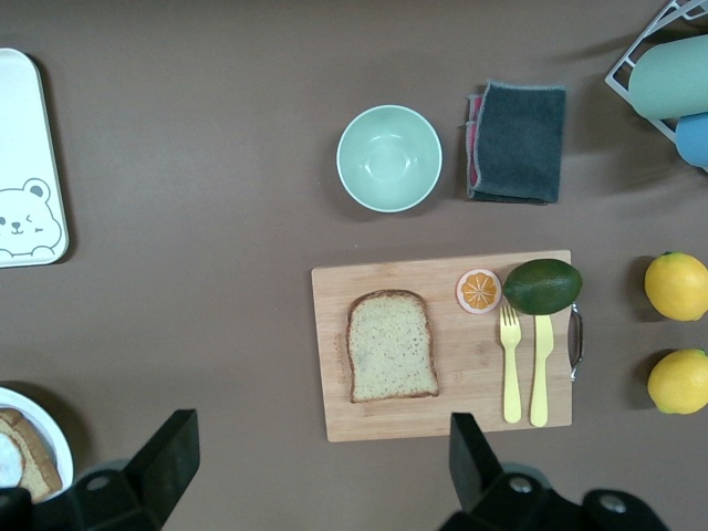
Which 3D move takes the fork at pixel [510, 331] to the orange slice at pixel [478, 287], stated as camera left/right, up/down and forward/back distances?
Left by 4.2 cm, up by 5.6 cm, back by 0.2 cm.
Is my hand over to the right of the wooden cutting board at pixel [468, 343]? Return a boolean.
False
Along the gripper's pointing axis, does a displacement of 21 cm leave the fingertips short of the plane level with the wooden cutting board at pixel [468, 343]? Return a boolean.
True
